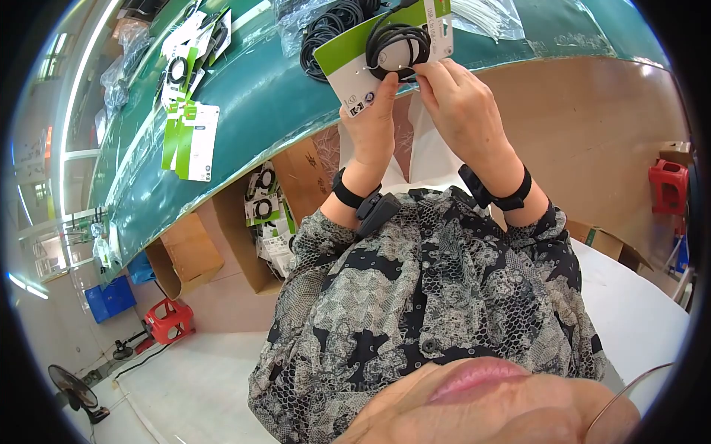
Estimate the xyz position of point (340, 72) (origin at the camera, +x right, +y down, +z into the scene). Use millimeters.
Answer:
(-14, -145, 188)

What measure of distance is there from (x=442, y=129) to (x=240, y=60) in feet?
1.648

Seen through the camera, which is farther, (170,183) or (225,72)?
(170,183)

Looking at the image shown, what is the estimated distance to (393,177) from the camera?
55.2cm

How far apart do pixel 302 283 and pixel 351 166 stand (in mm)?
169

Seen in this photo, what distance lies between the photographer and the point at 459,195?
0.411 metres

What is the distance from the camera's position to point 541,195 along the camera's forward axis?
22.9cm

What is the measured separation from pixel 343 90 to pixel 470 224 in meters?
0.237

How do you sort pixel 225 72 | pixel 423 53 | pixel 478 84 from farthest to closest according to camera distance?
pixel 225 72, pixel 423 53, pixel 478 84

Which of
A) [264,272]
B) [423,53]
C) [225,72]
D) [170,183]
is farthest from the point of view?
[264,272]

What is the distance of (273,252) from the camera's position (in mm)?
860

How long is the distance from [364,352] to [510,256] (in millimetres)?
198

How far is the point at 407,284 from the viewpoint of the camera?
0.225 meters

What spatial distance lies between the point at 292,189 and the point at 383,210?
524 millimetres

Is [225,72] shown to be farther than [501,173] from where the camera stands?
Yes

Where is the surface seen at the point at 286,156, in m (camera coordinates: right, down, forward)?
(-0.258, -0.241, 0.799)

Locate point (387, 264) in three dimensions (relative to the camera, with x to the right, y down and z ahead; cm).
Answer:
(3.7, 5.0, 26.1)

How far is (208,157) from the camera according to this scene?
45.6 cm

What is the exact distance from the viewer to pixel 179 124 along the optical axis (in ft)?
1.363

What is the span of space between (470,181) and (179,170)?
25.19 inches

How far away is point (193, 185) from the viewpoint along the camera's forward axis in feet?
1.596

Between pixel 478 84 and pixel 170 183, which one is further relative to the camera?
pixel 170 183

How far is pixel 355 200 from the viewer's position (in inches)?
12.30
